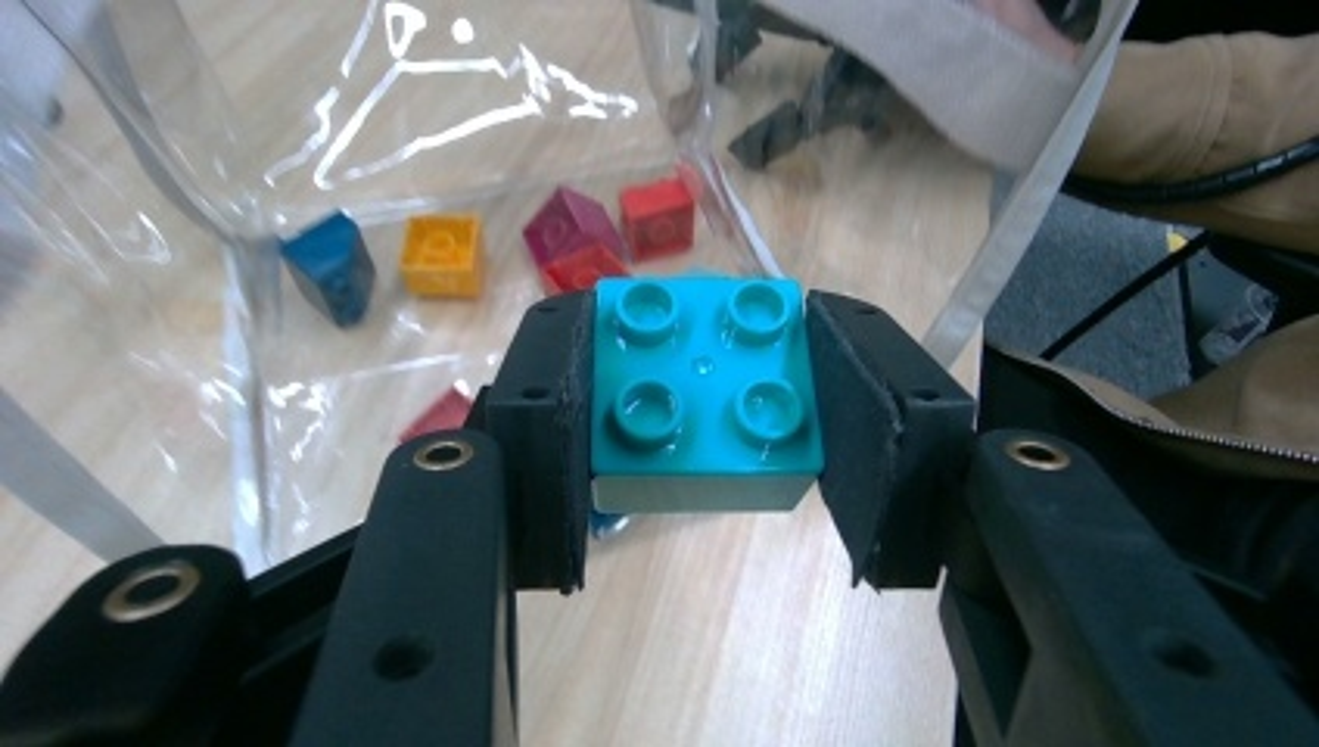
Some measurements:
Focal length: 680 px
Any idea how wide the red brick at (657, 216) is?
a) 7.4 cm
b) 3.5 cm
b
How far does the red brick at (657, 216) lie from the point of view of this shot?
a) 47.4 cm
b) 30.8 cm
b
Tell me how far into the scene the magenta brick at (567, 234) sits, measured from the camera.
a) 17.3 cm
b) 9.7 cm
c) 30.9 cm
c
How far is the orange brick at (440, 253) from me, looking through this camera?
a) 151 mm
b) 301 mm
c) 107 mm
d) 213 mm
b
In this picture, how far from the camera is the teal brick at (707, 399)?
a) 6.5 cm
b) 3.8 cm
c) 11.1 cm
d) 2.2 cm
c
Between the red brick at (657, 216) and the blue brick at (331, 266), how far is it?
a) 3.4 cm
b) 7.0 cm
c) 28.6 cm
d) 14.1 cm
d
